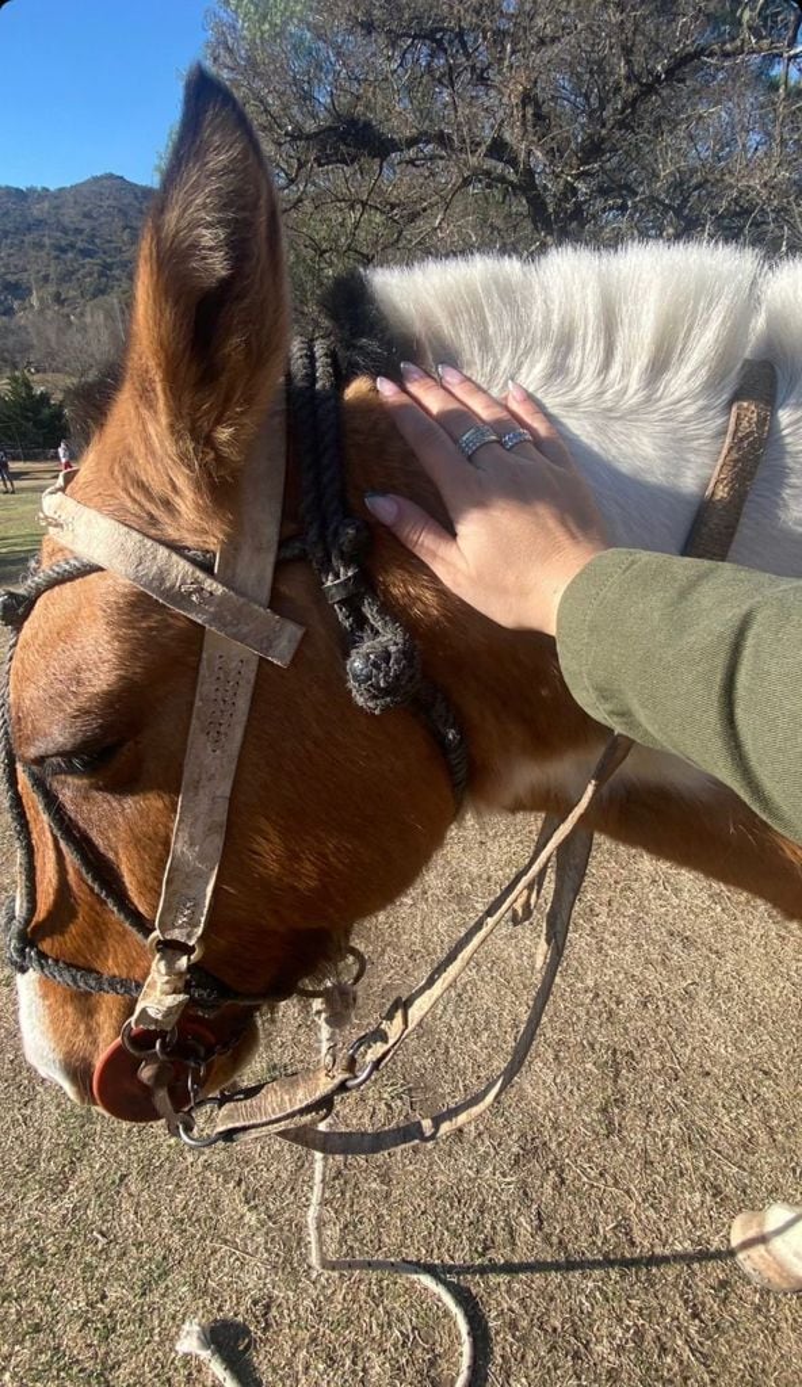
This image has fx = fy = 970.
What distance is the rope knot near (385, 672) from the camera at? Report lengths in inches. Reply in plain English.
The distance between the lens and the rope knot near (385, 672) is 26 in.
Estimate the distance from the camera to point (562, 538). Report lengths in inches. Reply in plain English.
Along the camera's viewing axis, point (562, 538) is 25 in out.
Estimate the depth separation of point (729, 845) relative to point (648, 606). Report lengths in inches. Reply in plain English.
Taking point (648, 606) as the reference, point (729, 845) is farther away by 14 in.
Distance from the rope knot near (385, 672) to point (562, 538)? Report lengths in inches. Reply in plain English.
Point (562, 538) and the rope knot near (385, 672) sit about 6 in from each other.
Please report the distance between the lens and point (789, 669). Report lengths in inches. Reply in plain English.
The photo places point (789, 669) at a depth of 20 in.
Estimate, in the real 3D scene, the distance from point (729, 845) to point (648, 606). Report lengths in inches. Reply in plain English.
The segment joining point (729, 845) and point (648, 606) has a length of 17 in.
